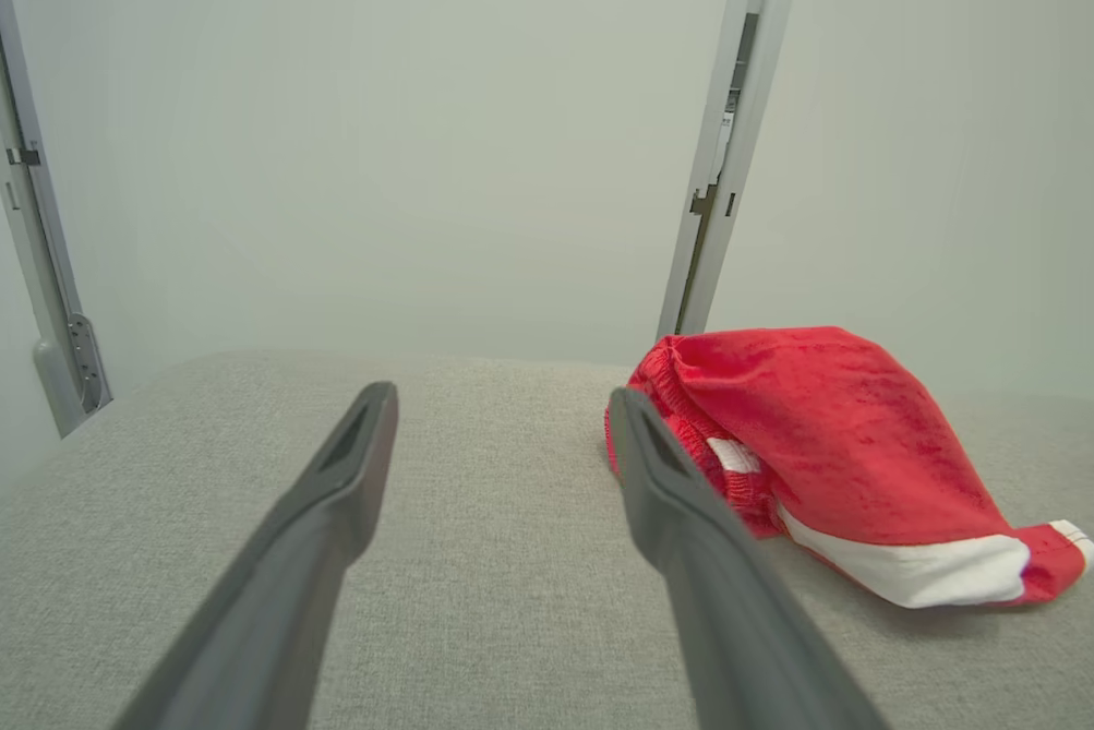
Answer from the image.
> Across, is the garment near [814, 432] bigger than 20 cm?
no
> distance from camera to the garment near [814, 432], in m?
Approximately 0.263 m.
